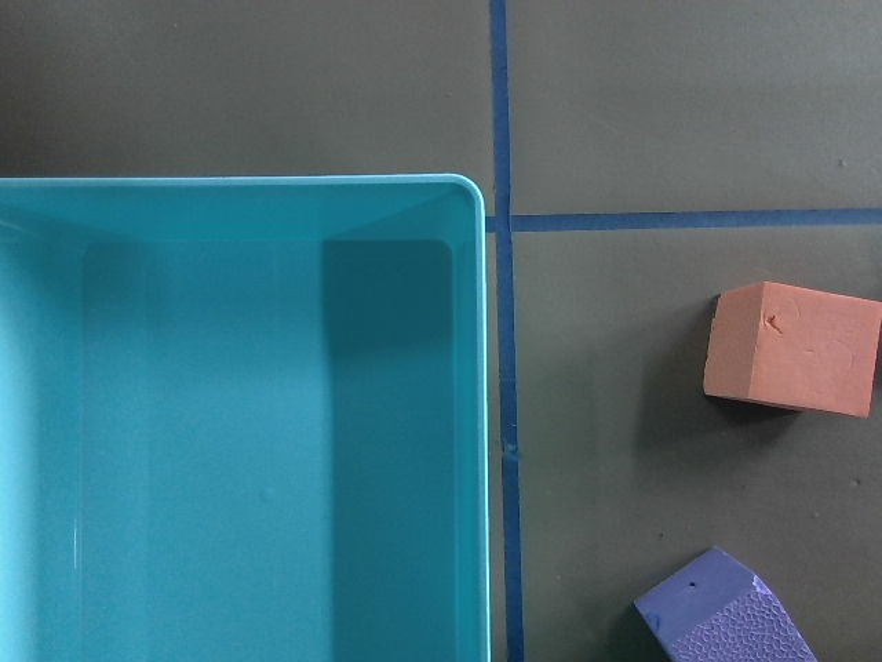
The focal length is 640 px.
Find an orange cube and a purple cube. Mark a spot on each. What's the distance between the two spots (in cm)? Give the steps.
Orange cube: at (794, 348), depth ≈ 32.4 cm
Purple cube: at (711, 613), depth ≈ 32.3 cm
Gap across the image ≈ 14.0 cm
Depth gap = 32.4 − 32.3 = 0.1 cm
Distance = √(gap across the image² + depth gap²) = √(14.0² + 0.1²) = 14.0 cm
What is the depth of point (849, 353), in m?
0.33
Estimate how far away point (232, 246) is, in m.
0.38
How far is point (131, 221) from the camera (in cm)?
33.5
